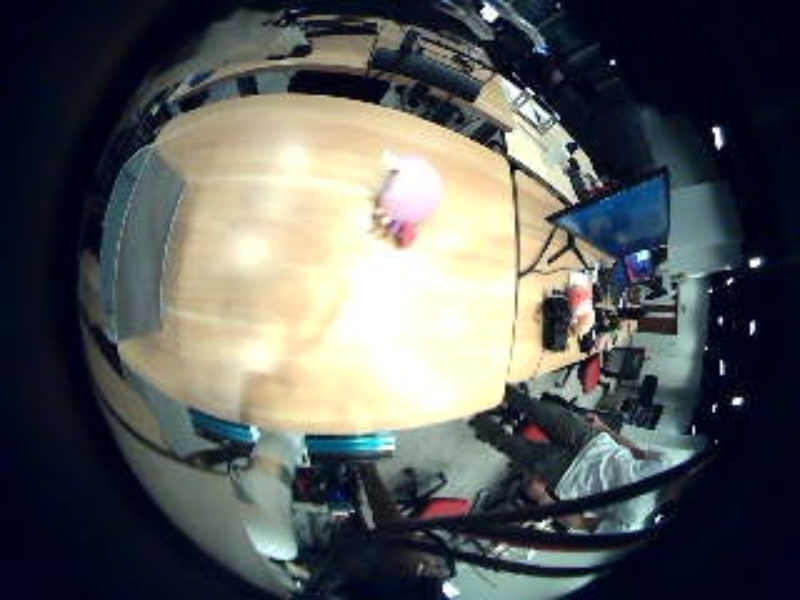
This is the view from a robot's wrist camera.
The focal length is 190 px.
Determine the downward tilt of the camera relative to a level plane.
73°.
